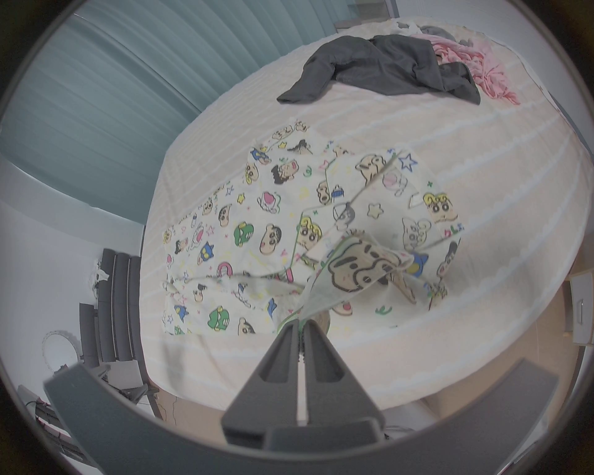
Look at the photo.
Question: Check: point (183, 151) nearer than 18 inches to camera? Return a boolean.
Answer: False

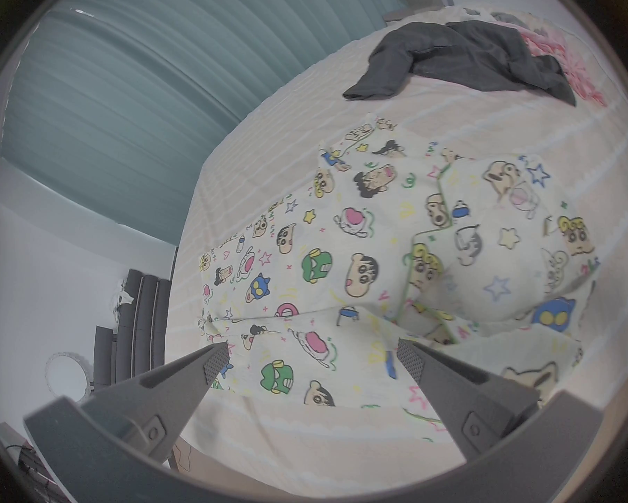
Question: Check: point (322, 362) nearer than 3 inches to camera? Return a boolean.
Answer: False

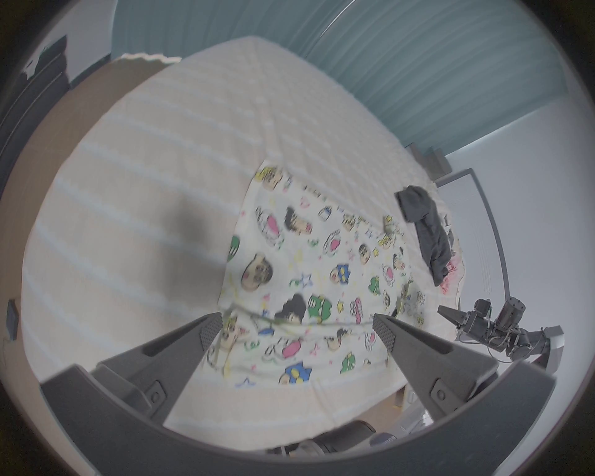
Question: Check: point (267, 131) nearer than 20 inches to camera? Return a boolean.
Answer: True

